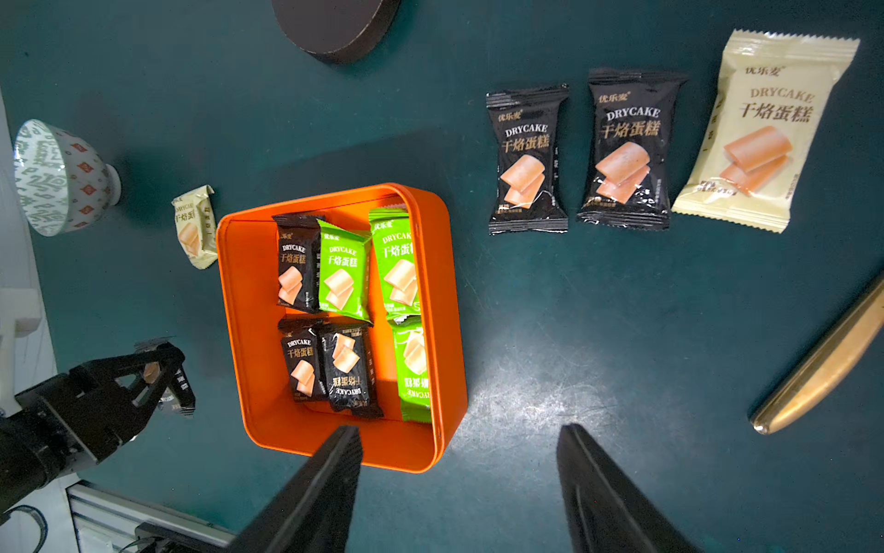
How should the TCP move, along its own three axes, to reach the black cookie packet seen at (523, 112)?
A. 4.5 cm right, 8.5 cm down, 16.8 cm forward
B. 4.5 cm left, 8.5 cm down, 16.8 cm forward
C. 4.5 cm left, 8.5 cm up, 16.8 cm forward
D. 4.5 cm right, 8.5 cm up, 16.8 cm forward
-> D
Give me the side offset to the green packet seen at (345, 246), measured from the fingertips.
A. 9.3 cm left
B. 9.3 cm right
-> A
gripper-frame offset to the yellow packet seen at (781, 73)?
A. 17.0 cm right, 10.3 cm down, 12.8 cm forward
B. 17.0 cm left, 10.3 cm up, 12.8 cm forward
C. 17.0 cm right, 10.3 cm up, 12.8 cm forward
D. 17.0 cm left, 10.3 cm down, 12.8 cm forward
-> C
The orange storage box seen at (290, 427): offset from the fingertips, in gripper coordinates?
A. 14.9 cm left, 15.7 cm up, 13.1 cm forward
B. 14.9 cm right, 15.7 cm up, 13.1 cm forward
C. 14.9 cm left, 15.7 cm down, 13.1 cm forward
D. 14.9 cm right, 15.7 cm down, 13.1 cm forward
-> C
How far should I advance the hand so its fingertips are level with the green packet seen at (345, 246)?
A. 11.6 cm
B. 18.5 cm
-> B
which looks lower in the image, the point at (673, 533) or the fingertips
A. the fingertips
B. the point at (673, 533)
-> B
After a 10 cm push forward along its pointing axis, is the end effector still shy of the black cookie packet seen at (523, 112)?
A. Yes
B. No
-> A
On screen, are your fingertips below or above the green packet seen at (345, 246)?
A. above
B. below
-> B
